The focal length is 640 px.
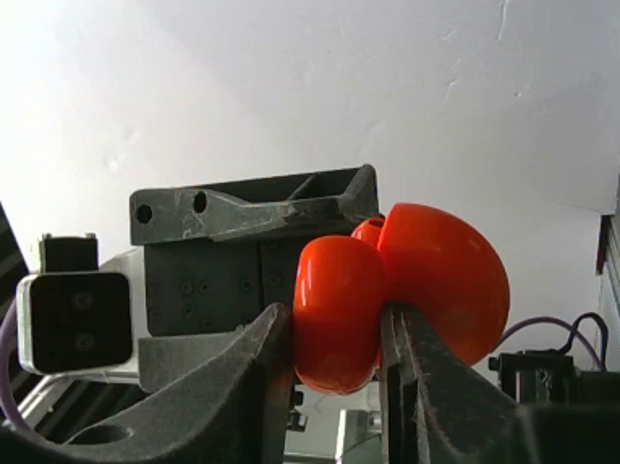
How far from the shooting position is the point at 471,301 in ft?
0.460

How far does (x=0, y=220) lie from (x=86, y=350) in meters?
2.479

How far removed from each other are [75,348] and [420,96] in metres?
0.618

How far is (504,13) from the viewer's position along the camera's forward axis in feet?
2.376

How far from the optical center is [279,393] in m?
0.113

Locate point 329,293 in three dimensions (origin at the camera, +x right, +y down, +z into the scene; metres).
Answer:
(0.004, 0.013, 0.134)

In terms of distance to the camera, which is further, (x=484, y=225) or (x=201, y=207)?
(x=484, y=225)

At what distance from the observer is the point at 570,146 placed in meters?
0.779

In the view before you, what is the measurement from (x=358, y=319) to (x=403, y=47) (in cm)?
69.7

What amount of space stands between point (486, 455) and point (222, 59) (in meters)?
0.852

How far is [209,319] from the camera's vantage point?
0.265 metres

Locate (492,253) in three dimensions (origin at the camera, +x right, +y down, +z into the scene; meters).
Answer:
(0.043, 0.005, 0.146)

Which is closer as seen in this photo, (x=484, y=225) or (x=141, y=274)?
(x=141, y=274)

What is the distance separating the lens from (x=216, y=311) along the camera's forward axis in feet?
0.868

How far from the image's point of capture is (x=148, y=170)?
97.2cm

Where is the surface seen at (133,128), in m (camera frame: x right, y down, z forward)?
(-0.250, -0.148, 0.941)

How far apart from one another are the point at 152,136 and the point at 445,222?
2.774ft

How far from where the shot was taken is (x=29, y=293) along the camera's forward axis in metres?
0.270

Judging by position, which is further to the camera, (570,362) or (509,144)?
(509,144)

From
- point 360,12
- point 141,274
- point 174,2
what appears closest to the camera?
point 141,274

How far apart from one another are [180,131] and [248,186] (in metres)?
0.693

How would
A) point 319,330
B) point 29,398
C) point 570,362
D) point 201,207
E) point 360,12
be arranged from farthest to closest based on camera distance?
point 29,398, point 360,12, point 570,362, point 201,207, point 319,330

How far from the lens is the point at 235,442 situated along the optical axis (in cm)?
7.6
